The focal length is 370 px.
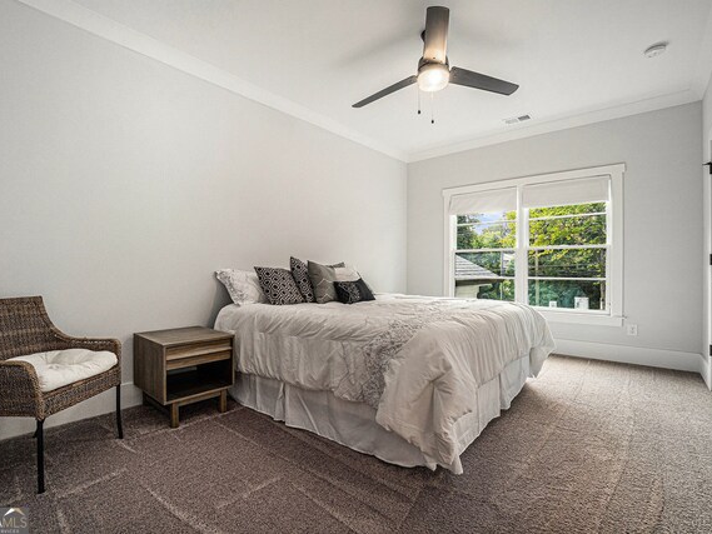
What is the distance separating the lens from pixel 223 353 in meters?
2.71

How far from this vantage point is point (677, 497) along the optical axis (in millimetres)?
1761

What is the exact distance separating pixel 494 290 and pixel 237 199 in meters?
3.60

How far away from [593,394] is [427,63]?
298cm

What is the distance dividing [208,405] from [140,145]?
209 cm

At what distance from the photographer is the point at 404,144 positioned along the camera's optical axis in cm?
543

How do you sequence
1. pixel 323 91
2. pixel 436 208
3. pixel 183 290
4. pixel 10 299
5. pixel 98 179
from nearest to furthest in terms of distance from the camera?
pixel 10 299
pixel 98 179
pixel 183 290
pixel 323 91
pixel 436 208

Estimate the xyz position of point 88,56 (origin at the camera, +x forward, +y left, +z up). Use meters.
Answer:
(2.57, 1.89, 1.49)

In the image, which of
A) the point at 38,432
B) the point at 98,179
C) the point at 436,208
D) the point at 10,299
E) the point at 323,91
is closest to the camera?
the point at 38,432

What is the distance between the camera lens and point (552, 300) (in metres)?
4.69

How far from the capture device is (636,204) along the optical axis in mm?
4107

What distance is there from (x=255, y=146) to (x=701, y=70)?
13.6 ft

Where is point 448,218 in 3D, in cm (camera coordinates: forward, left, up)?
(551, -137, 73)

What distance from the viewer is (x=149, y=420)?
2.54 metres

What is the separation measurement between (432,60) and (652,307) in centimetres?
356

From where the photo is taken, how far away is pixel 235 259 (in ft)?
11.4

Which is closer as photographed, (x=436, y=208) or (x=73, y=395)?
(x=73, y=395)

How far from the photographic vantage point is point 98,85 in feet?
8.57

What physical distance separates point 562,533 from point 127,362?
290 centimetres

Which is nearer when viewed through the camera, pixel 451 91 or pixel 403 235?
pixel 451 91

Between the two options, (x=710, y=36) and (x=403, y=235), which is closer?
(x=710, y=36)

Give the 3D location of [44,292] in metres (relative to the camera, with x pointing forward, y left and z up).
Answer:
(2.38, 2.05, -0.16)

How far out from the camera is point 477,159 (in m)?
5.22
